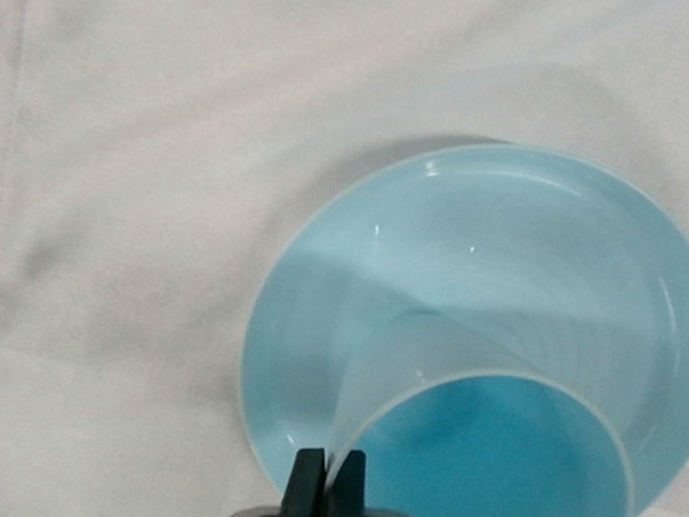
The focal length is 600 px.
How far does the blue plate at [485, 260] lie from the point of view of this shot, in cm? Number only. If it isn't there, say can't see it.
22.7

Find the blue cup and give the pixel. If it isn't there, say can't see it.
[500, 477]

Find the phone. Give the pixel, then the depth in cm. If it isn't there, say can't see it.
can't see it

